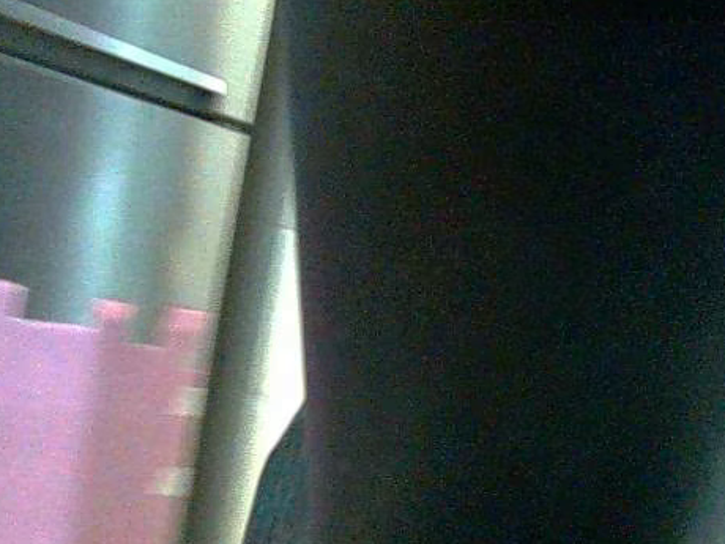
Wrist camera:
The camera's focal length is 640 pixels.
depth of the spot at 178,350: 72.6 cm.
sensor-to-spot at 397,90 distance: 6.0 cm.
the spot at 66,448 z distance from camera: 66.7 cm.
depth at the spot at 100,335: 67.2 cm.
